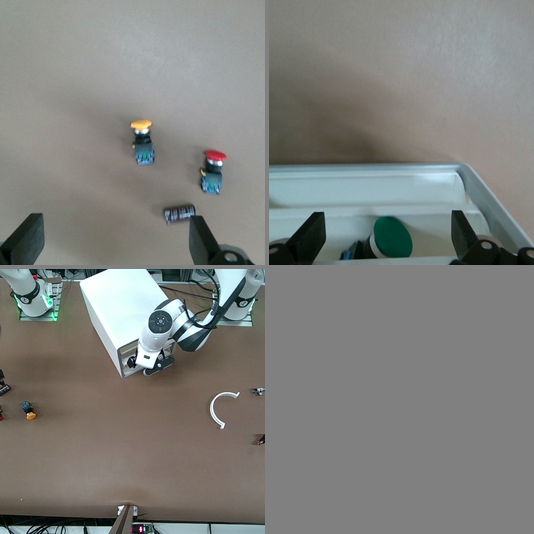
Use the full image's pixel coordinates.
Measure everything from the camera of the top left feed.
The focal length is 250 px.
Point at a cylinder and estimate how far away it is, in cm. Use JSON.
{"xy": [180, 214], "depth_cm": 49.3}
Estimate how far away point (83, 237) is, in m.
0.542
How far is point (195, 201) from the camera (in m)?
0.512
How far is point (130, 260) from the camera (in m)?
0.545
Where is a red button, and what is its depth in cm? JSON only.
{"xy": [213, 172], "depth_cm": 47.4}
